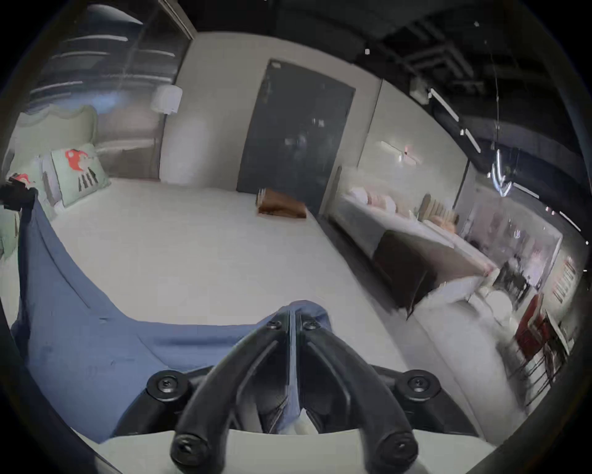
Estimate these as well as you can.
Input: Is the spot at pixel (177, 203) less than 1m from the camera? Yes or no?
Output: yes
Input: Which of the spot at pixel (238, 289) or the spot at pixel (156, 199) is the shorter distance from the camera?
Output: spot at pixel (238, 289)
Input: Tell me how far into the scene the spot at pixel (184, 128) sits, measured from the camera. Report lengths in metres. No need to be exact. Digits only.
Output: 1.9
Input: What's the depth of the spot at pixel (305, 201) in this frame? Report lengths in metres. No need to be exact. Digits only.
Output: 3.0
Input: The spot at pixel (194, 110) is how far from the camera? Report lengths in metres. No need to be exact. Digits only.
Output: 1.9
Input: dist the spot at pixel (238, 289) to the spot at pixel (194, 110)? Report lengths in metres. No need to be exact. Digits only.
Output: 2.8
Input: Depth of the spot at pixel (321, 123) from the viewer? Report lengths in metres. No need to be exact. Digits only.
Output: 2.4
